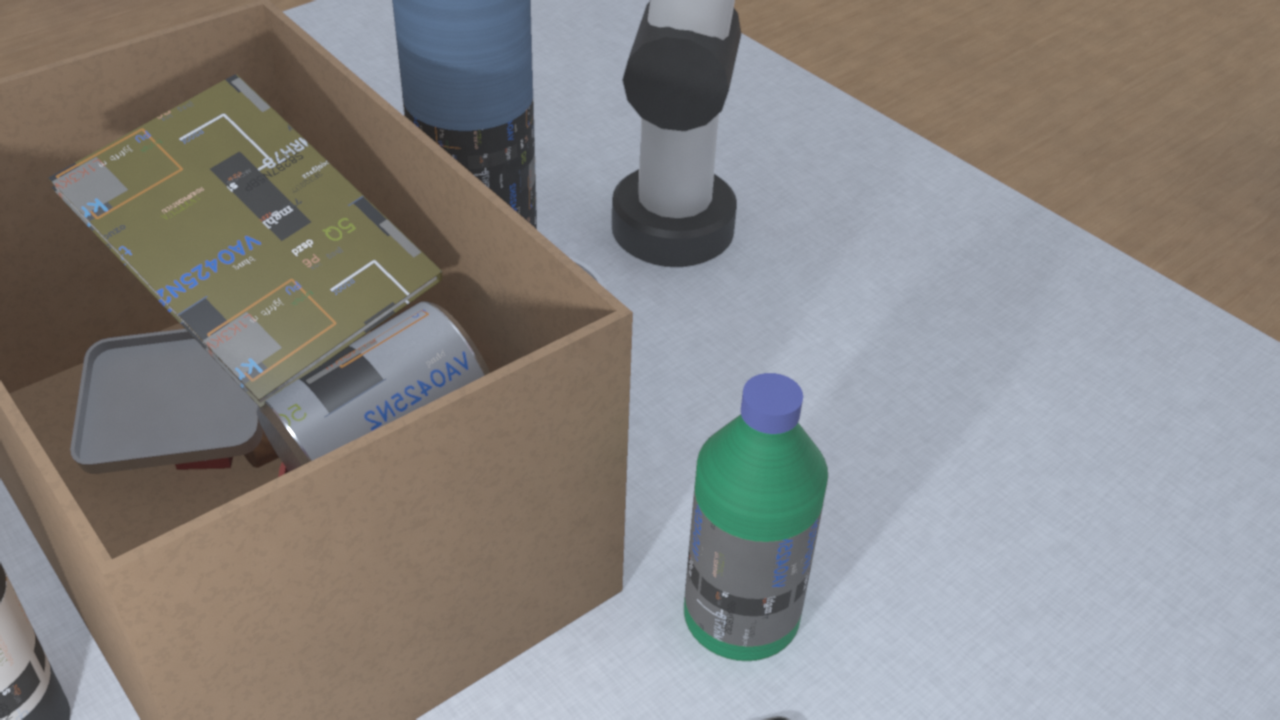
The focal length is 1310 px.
Depth reading at the tray @ (158, 405)?
The tray @ (158, 405) sits about 816 mm away.
From the book @ (246, 236), how far is the point at (832, 649)?
Estimated: 403 mm.
How far off is the bottle @ (754, 525) from whoever took this picture?
Looks like 662 mm.
